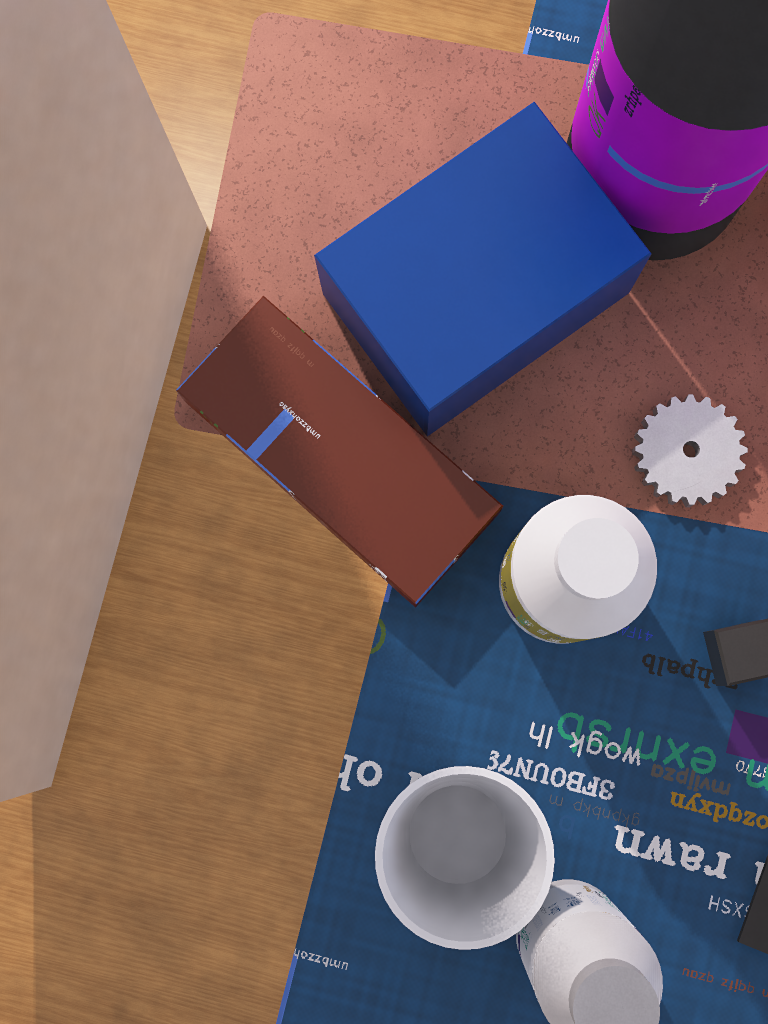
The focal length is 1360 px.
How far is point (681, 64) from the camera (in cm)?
45.8
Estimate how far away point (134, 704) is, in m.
1.355
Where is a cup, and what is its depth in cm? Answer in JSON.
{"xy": [464, 857], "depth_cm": 61.2}
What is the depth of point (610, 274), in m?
0.583
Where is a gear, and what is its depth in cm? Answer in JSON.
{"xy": [706, 443], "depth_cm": 62.6}
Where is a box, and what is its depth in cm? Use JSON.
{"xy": [481, 268], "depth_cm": 58.4}
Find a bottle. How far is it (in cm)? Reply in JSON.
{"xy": [589, 960], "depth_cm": 49.1}
